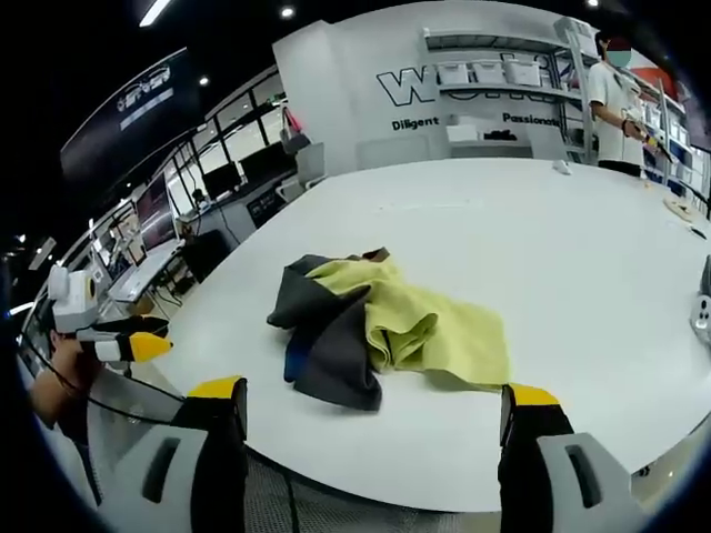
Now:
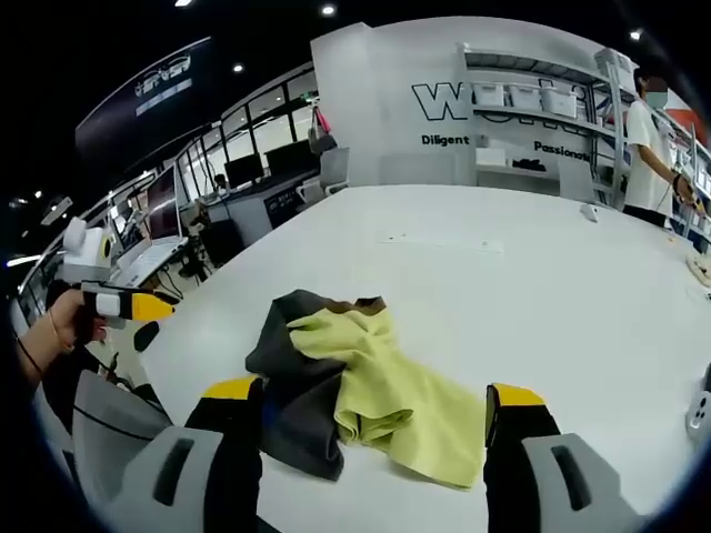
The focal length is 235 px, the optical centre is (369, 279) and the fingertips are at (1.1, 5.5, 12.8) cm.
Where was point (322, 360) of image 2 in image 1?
[344, 293]
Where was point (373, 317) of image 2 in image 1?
[381, 263]
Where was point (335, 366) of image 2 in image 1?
[359, 291]
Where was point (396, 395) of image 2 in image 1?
[419, 308]
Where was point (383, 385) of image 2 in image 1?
[406, 303]
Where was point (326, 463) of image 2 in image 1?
[364, 393]
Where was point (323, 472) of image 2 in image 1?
[364, 403]
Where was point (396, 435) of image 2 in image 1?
[425, 347]
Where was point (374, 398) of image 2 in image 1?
[400, 316]
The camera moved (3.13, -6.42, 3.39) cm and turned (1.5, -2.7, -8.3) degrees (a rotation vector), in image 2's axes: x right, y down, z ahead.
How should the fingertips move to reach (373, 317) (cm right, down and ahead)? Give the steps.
In image 1: (381, 263)
Lens distortion: small
With the camera's turn undone = (381, 263) rotated by (-1.5, 2.7, 8.3) degrees = (394, 272)
Shift in y = 272 - 317 = -45 px
Pixels from centre = 272 - 279 = -7 px
Depth = (focal length * move down - pixels from centre * move ahead) / shift = (235 * (-6.42) - (-7) * 3.39) / (-45) = (-1508.7 - (-23.73)) / (-45) = -1484.97 / (-45) = 33.0 cm
Right of the camera = (x - centre x) * depth / focal length = (373 - 369) * 33.0 / 235 = 0.6 cm
Down from the camera = (y - centre y) * depth / focal length = (317 - 279) * 33.0 / 235 = 5.3 cm
From the fingertips = (right, down, depth) - fingertips = (0.6, 5.3, 33.0) - (1.1, 5.5, 12.8) = (-0.5, -0.2, 20.2) cm
Between the fingers? no
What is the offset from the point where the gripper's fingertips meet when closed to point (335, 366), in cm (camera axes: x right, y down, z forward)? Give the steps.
In image 1: (359, 291)
Lens distortion: too large to triangulate
Depth by eye ≈ 20.8 cm
Right of the camera ≈ -3.2 cm
Down from the camera ≈ 8.3 cm
From the fingertips = (right, down, depth) - fingertips = (-3.2, 8.3, 20.8) - (1.1, 5.5, 12.8) = (-4.3, 2.8, 8.0) cm
Between the fingers? no
